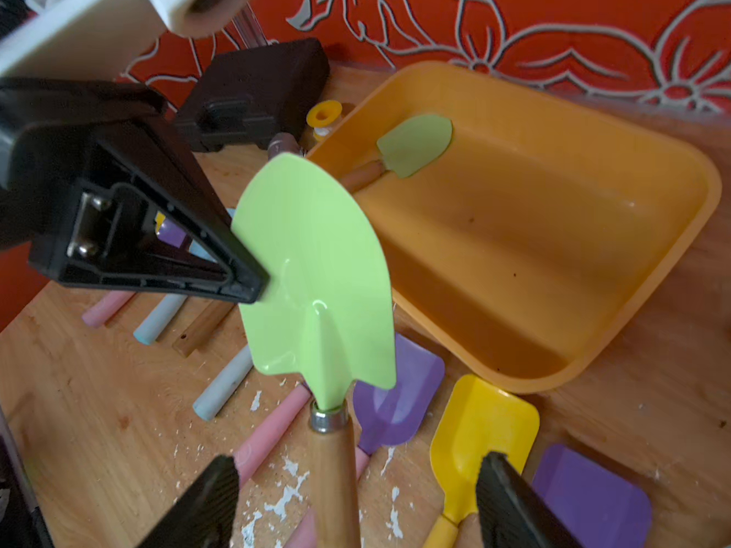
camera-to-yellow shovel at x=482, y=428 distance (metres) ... 0.309
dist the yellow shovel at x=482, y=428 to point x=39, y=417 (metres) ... 0.551
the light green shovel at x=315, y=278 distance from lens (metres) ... 0.158
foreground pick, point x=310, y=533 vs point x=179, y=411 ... point x=310, y=533
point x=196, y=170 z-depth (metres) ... 0.167
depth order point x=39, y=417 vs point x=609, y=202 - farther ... point x=39, y=417
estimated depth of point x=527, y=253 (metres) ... 0.378
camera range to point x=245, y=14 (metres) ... 0.748
